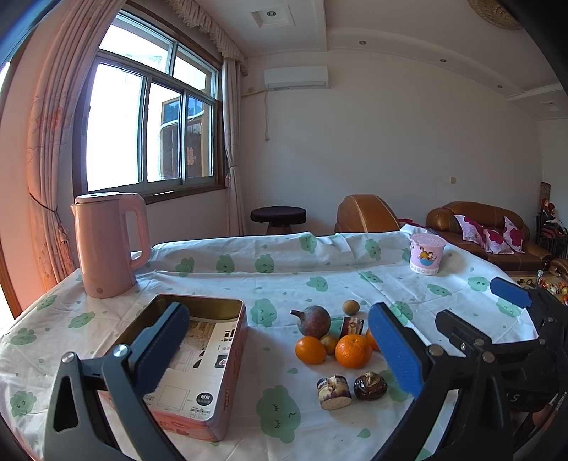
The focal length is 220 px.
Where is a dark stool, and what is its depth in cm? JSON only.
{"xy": [278, 215], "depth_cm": 213.6}
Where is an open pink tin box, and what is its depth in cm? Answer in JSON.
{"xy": [227, 358], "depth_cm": 19.3}
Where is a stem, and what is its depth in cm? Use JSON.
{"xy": [296, 313], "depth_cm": 28.1}
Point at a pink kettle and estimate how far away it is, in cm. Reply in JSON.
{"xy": [107, 245], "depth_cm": 34.5}
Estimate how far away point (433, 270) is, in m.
0.437
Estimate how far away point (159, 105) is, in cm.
132.1
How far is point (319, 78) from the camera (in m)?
1.992
